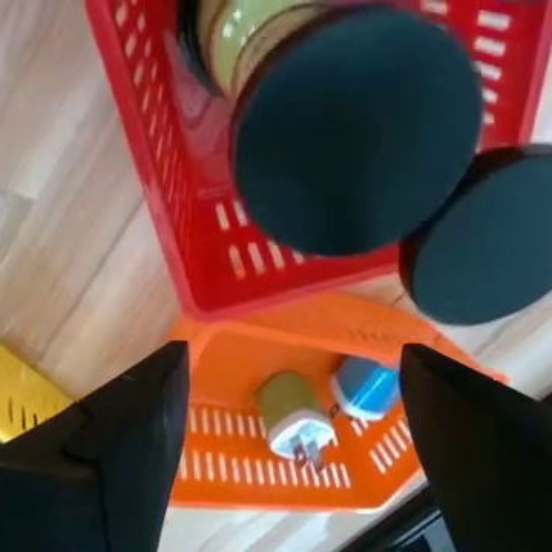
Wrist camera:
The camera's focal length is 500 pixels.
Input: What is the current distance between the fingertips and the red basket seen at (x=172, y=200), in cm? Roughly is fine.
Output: 7 centimeters.
